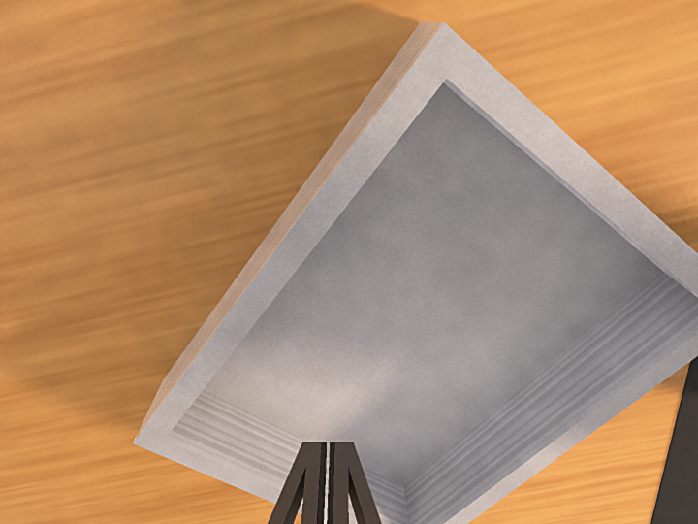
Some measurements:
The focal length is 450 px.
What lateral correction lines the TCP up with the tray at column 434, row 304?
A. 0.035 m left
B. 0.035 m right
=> B
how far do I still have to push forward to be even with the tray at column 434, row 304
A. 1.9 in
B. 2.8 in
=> A
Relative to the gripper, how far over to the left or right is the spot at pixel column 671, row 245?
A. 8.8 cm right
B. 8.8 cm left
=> A
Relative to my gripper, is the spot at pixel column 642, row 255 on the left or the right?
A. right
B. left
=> A
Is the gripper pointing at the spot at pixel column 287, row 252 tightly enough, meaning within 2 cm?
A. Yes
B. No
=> B
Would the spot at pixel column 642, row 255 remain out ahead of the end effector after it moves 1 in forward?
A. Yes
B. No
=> A
